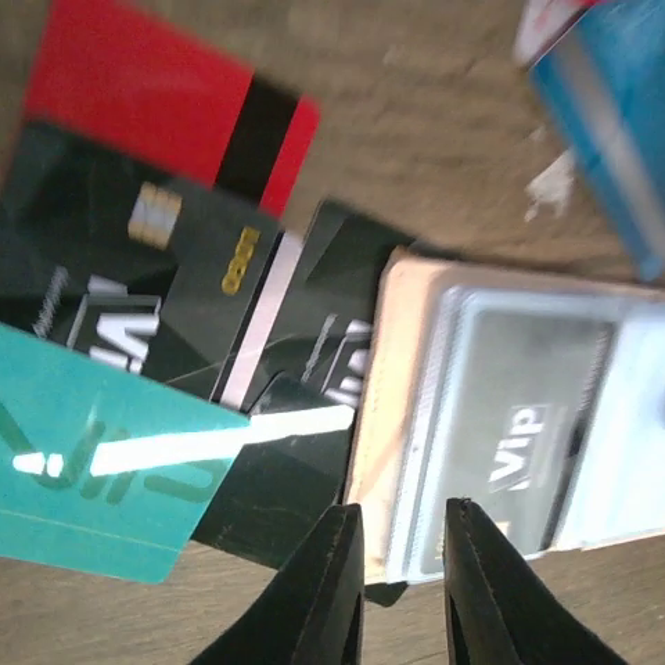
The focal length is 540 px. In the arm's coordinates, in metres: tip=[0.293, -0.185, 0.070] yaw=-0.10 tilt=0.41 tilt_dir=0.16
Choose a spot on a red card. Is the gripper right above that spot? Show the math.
Red card: pixel (121, 79)
Spot straight below the gripper: (316, 396)
Offset right in the image ≈ -0.036 m
Offset up in the image ≈ 0.079 m
Image right, in the arm's axes = (cos(yaw), sin(yaw)) = (cos(-0.10), sin(-0.10)) = (0.995, -0.100)
Image up, in the arm's axes = (-sin(yaw), cos(yaw)) = (0.100, 0.995)
Move = offset right × image right + offset up × image up = -0.036 × (0.995, -0.100) + 0.079 × (0.100, 0.995) = (-0.028, 0.082) m
New position = tip + move = (0.293, -0.185) + (-0.028, 0.082) = (0.265, -0.103) m
Length of the move = √((-0.028)² + 0.082²) = 0.087 m
Lined up (within 0.02 m)? 0.087 ≥ 0.02, so no
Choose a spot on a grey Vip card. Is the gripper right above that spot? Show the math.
Grey Vip card: pixel (517, 363)
Spot straight below the gripper: (316, 396)
Offset right in the image ≈ 0.057 m
Offset up in the image ≈ 0.005 m
Image right, in the arm's axes = (cos(yaw), sin(yaw)) = (cos(-0.10), sin(-0.10)) = (0.995, -0.100)
Image up, in the arm's axes = (-sin(yaw), cos(yaw)) = (0.100, 0.995)
Move = offset right × image right + offset up × image up = 0.057 × (0.995, -0.100) + 0.005 × (0.100, 0.995) = (0.057, -0.001) m
New position = tip + move = (0.293, -0.185) + (0.057, -0.001) = (0.350, -0.186) m
Length of the move = √(0.057² + (-0.001)²) = 0.057 m
Lined up (within 0.02 m)? 0.057 ≥ 0.02, so no
